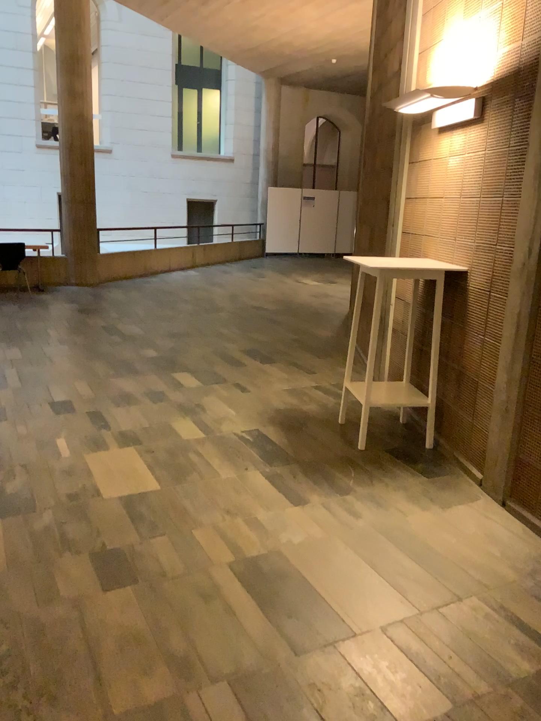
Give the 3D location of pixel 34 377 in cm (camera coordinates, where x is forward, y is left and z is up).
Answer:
(489, 194, -16)

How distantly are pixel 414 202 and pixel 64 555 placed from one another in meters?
3.34

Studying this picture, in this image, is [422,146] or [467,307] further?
[422,146]

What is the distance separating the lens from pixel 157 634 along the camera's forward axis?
2.13 meters

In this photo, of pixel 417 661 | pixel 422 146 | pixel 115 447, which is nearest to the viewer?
pixel 417 661

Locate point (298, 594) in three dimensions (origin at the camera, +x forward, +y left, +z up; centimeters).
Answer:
(238, -11, -94)

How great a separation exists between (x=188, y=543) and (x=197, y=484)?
0.60 meters

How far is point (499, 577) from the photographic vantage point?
2.55 meters

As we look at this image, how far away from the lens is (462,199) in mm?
3602

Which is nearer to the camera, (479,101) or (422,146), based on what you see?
(479,101)

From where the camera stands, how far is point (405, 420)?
4.30 metres

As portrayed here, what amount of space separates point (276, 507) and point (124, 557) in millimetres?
829

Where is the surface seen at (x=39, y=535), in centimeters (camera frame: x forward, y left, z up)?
(270, 105, -80)

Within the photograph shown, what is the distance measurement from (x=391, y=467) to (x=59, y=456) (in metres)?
1.97

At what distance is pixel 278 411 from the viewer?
4.44 m

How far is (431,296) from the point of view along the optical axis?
391 centimetres

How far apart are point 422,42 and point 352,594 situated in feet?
12.2

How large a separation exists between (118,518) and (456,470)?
1.96 meters

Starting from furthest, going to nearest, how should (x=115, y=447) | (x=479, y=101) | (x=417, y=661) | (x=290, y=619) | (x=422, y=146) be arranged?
(x=422, y=146), (x=115, y=447), (x=479, y=101), (x=290, y=619), (x=417, y=661)

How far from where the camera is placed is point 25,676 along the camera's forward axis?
1.92 meters

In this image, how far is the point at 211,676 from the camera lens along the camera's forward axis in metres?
1.95

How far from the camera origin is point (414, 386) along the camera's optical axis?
413 centimetres

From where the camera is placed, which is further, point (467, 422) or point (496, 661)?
point (467, 422)
